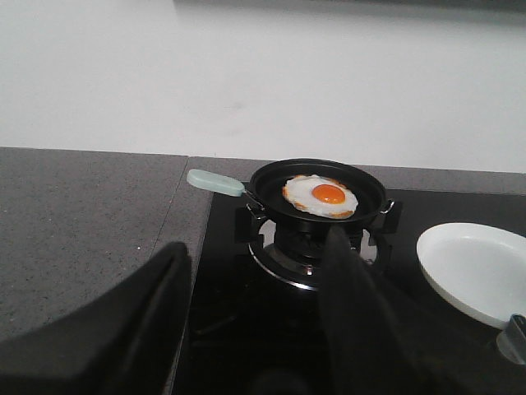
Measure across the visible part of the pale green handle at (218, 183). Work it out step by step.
Physical span ≈ 6.5 cm
Opposite edges: (186, 175), (244, 190)
Span in pixels = √((244 - 186)² + (190 - 175)²) = 60 px
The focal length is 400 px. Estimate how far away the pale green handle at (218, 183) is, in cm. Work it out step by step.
Distance = focal length × physical span / span in pixels = 400 × 6.5 / 60 = 43.3 cm
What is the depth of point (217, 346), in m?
0.377
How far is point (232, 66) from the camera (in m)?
0.680
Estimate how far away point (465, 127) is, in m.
0.741
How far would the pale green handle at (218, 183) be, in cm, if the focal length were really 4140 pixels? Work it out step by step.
Distance = focal length × physical span / span in pixels = 4140 × 6.5 / 60 = 448.5 cm
